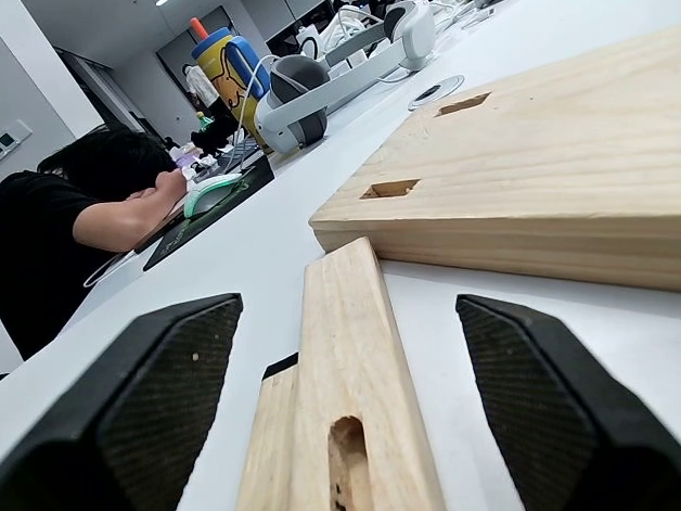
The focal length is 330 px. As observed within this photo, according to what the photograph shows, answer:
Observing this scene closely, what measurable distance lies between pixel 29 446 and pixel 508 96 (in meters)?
0.229

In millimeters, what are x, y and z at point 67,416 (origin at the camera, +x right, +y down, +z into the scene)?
(-40, 23, 46)

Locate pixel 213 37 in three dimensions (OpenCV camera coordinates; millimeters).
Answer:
(-224, -382, 615)

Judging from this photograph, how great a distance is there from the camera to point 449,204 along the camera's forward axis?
134 mm

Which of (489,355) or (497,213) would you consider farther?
(497,213)

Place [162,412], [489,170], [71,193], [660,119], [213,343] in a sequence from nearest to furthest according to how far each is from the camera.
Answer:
[162,412] → [213,343] → [660,119] → [489,170] → [71,193]

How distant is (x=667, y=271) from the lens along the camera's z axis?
86 millimetres

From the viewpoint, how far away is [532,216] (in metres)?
0.104

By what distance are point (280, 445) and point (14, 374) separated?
51.1 cm

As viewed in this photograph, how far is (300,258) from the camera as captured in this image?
0.757ft

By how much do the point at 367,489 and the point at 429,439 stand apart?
2.9 centimetres

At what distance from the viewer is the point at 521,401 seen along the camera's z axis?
0.060m

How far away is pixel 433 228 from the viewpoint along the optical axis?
135 mm

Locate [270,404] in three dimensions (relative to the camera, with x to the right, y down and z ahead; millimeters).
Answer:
(-29, 61, 130)

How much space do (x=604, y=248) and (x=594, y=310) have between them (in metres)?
0.019

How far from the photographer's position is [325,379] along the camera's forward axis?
0.101 m

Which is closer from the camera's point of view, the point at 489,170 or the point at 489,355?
the point at 489,355

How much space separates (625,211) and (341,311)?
89 mm

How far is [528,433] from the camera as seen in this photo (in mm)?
58

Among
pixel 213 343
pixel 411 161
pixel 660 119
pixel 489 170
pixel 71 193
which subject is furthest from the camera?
pixel 71 193

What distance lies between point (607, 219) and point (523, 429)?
0.064 meters

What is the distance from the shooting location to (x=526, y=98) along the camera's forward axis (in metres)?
0.174
